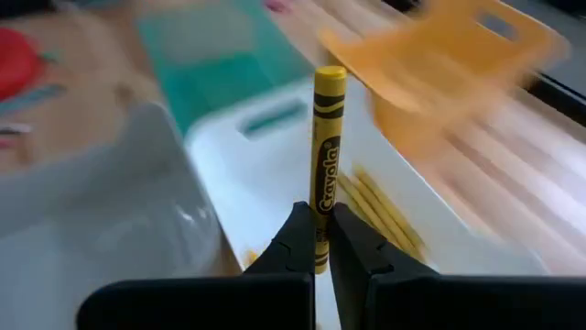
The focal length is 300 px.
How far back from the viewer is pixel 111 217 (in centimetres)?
24.6

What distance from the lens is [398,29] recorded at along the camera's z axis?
0.334 metres

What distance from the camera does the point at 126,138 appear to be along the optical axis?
225mm

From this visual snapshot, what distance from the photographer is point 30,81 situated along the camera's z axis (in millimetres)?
331

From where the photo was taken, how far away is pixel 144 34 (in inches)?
12.17

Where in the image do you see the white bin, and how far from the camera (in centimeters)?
(274, 137), 24.3 centimeters

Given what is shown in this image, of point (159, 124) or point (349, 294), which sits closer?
point (349, 294)

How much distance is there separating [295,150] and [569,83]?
330 millimetres

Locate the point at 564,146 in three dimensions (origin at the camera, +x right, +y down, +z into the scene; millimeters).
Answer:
(273, -19, 303)

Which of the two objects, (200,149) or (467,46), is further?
(467,46)

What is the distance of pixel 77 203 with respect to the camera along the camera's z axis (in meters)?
0.244

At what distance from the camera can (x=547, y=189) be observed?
0.897 ft

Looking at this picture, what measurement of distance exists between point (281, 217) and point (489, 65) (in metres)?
0.290

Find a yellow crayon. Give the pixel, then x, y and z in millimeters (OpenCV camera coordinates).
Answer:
[327, 157], at (8, -2, 89)

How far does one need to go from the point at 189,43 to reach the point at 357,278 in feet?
1.156

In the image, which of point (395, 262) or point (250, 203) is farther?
point (250, 203)

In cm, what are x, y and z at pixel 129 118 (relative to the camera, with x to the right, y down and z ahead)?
(-12.5, -3.4, 21.8)

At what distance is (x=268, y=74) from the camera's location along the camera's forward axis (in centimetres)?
36.0

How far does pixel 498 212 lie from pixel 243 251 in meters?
0.221
